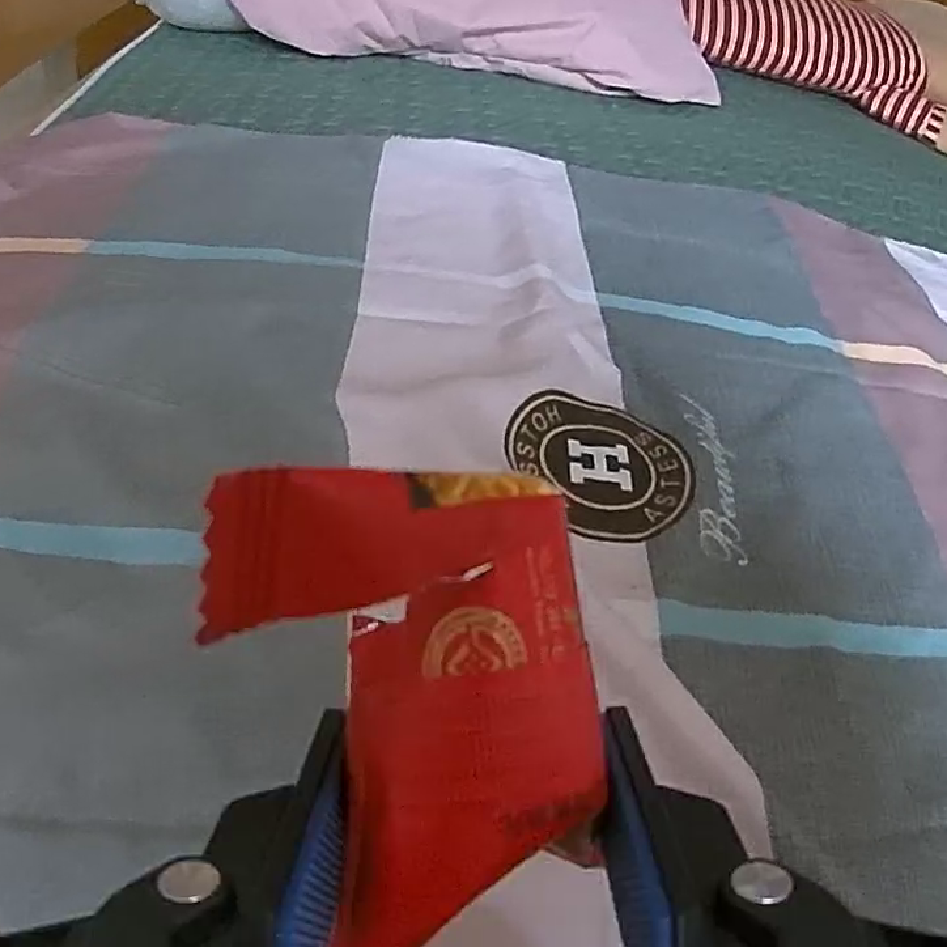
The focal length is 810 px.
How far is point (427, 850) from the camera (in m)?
0.091
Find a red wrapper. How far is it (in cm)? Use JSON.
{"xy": [471, 739], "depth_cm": 9.2}
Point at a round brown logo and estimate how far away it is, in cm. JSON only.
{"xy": [623, 474], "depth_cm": 33.0}
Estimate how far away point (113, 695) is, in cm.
22.9
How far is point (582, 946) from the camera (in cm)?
20.2
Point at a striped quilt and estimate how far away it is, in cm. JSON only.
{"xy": [899, 526], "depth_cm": 34.0}
